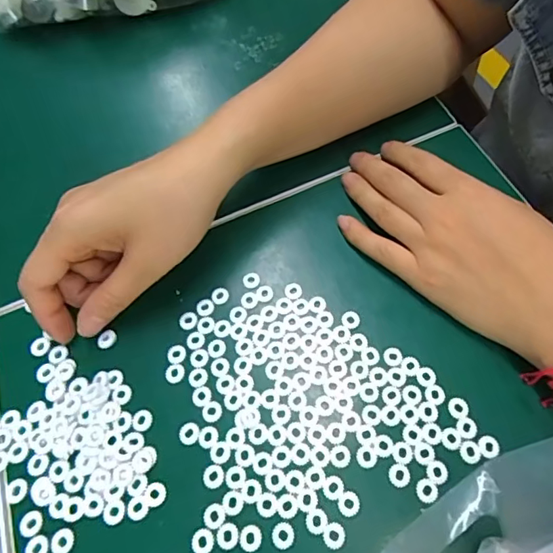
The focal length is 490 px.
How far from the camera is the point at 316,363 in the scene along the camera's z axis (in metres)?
0.288

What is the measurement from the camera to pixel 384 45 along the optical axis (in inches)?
11.92

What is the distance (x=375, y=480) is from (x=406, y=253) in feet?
0.403

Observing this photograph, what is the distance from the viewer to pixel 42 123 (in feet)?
1.272

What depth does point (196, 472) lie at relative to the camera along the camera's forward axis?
0.273 meters

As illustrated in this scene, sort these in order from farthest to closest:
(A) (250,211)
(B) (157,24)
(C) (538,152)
(B) (157,24), (A) (250,211), (C) (538,152)

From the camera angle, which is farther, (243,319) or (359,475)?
(243,319)

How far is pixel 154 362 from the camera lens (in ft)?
0.983

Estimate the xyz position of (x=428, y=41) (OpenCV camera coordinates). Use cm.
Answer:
(10.7, -16.5, 31.4)

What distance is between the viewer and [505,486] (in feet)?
0.748

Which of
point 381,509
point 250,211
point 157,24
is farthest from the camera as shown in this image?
point 157,24

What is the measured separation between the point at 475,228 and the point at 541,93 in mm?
87

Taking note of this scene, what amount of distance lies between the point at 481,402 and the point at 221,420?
0.468 feet

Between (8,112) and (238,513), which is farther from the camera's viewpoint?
(8,112)

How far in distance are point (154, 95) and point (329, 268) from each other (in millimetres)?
217

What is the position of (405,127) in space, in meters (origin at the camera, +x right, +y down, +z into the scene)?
(0.098, -0.113, 0.349)

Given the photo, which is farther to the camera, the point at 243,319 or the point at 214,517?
the point at 243,319

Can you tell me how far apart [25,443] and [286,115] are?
232 mm

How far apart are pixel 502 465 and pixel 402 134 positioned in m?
0.225

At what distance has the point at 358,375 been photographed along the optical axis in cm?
28.3

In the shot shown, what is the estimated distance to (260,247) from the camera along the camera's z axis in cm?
32.5

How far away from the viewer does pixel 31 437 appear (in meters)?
0.288

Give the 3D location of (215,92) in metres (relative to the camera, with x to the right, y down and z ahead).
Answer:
(-0.052, -0.156, 0.395)
